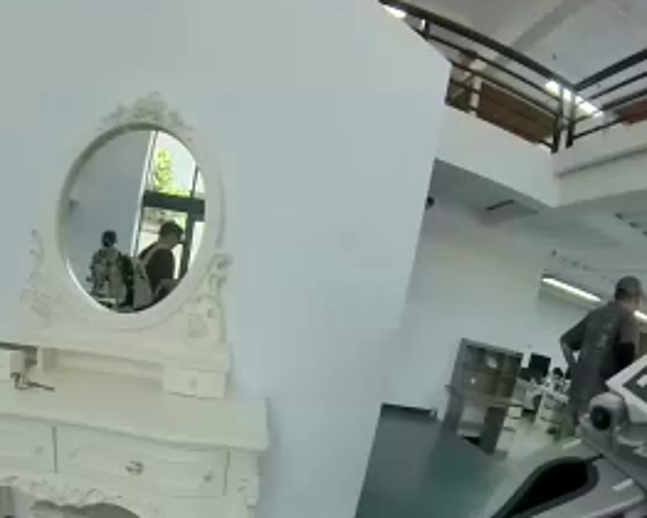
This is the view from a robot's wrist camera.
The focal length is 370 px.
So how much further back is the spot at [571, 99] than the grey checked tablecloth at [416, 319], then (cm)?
Grey checked tablecloth not visible.
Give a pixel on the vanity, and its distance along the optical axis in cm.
[82, 435], 70 centimetres
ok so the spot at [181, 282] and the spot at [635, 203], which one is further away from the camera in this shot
spot at [635, 203]
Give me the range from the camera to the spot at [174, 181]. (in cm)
124
